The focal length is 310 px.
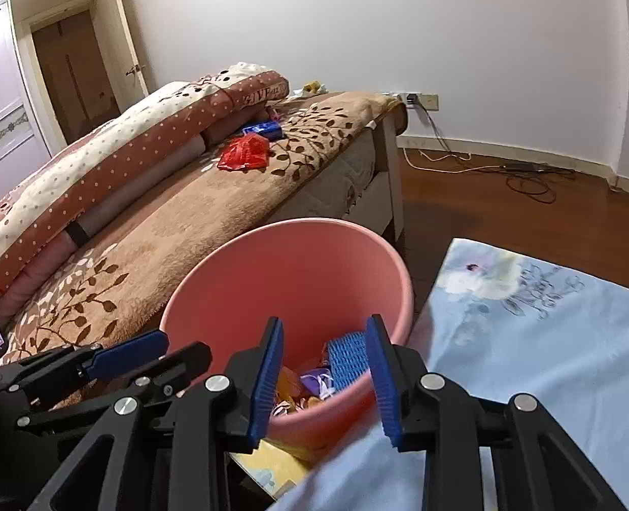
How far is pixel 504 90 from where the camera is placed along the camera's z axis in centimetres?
114.6

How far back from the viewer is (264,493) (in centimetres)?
33.4

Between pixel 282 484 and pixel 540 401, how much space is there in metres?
0.324

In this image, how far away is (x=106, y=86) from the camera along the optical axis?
93.99 inches

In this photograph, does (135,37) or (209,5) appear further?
(135,37)

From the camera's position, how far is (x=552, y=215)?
0.981 meters

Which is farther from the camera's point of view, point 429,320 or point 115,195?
point 115,195

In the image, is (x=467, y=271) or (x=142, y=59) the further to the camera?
(x=142, y=59)

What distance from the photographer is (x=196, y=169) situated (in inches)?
22.73

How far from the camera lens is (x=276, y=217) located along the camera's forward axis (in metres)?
0.513

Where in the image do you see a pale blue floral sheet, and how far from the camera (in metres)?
(583, 333), 0.182 metres

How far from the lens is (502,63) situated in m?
1.064

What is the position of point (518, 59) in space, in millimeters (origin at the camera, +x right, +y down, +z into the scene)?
(940, -910, 1002)

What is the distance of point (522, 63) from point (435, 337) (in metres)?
1.508

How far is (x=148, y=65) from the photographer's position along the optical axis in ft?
7.422

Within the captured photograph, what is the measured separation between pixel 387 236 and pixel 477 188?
1.837ft

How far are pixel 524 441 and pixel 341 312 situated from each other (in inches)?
13.23

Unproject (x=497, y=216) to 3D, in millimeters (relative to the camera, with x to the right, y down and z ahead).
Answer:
(714, -148, 1063)
